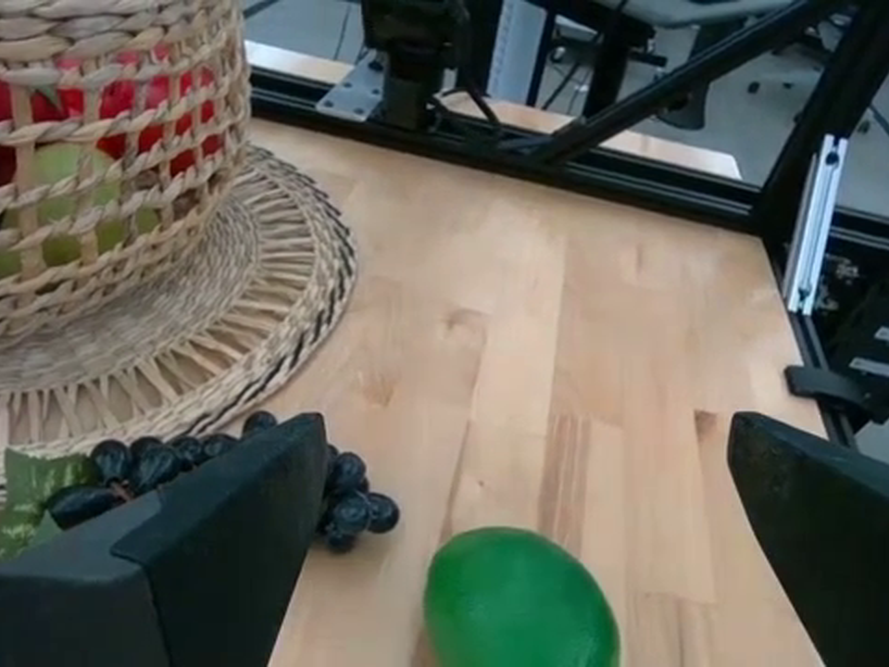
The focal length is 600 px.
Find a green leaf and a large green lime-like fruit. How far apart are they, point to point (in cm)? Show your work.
Green leaf: pixel (39, 478), depth ≈ 23.4 cm
Large green lime-like fruit: pixel (515, 608), depth ≈ 21.7 cm
Difference across the image ≈ 19.1 cm
Depth difference = 23.4 - 21.7 = 1.7 cm
Distance = sqrt(difference across the image^2 + depth difference^2) = sqrt(19.1^2 + 1.7^2) = 19.2 cm
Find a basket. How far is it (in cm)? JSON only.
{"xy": [60, 104], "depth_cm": 22.9}
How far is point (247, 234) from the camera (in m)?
0.43
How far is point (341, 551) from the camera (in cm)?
27.7
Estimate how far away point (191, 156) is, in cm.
30.3
